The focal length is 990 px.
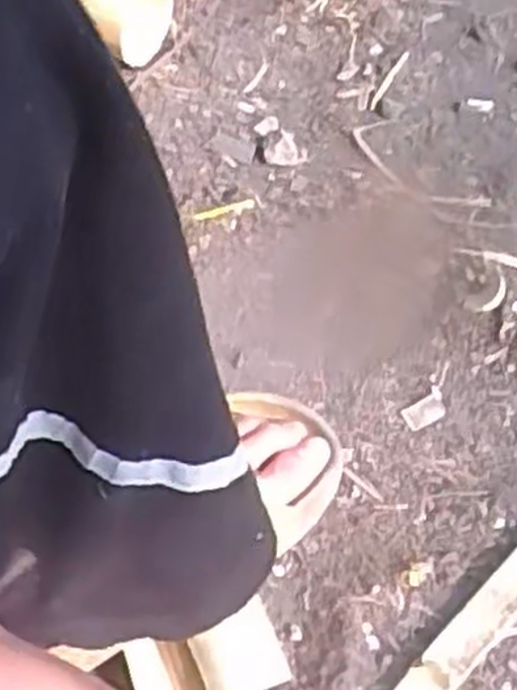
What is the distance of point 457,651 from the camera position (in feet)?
2.029

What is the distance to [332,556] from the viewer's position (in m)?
0.660

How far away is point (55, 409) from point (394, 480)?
16.72 inches

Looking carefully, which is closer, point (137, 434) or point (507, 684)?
point (137, 434)

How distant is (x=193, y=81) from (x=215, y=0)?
3.54 inches

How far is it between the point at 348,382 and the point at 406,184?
0.206 m

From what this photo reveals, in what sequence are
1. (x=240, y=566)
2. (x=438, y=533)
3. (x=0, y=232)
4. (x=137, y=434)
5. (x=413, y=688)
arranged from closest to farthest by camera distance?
(x=0, y=232)
(x=137, y=434)
(x=240, y=566)
(x=413, y=688)
(x=438, y=533)

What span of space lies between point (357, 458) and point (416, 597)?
112 mm

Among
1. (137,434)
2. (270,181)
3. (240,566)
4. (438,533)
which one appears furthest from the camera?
(270,181)

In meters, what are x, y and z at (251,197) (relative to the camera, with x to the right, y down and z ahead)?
(-0.006, -0.118, 0.814)

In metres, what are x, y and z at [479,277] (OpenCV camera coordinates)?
(0.171, -0.051, 0.774)

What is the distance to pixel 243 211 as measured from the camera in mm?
803

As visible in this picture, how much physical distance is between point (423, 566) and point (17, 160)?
0.520 metres

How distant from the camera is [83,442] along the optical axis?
1.099 ft

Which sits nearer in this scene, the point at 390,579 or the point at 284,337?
the point at 390,579

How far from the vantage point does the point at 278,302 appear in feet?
2.543

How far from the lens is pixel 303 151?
2.810 ft

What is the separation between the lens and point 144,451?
13.24 inches

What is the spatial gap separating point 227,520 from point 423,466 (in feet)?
1.071

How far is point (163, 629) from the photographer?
18.52 inches

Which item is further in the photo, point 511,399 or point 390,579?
point 511,399

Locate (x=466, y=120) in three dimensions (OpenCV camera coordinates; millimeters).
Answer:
(183, -197, 894)

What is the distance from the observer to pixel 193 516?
0.393 m
